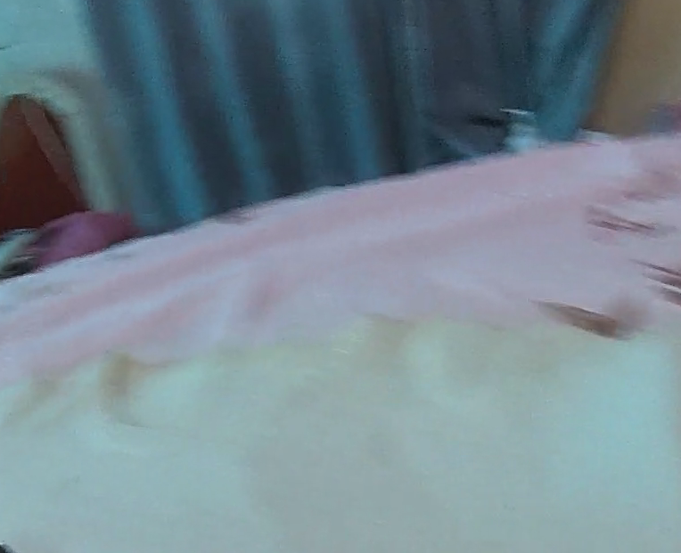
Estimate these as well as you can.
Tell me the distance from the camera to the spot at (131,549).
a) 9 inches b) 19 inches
a
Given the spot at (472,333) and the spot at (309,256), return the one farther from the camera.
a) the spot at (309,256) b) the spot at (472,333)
a
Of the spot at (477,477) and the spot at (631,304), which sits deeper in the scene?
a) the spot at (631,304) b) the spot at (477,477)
a
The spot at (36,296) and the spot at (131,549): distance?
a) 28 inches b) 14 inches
b
